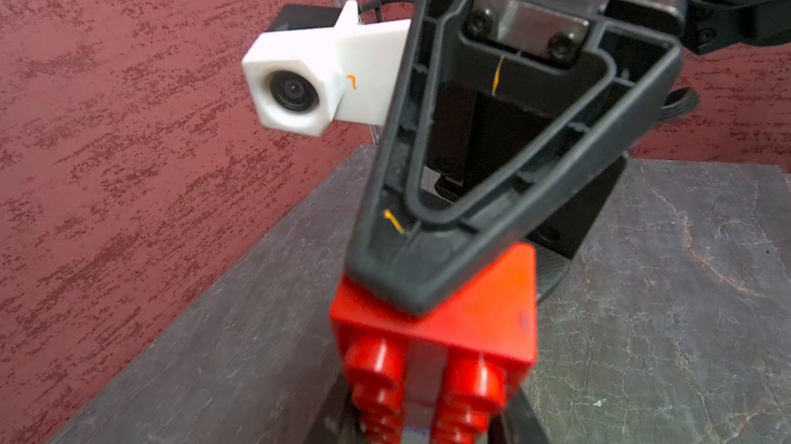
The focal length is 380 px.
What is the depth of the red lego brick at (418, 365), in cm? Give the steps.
Real size ≈ 3.0 cm
Edge pixels: (347, 378), (536, 344)
Apparent size = sqrt((536 - 347)^2 + (378 - 344)^2) = 192 px
Distance = focal length * real size / apparent size = 380 * 3.0 / 192 = 5.9 cm
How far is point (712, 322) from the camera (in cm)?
35.5
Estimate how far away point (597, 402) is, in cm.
32.1
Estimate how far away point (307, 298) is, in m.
0.494
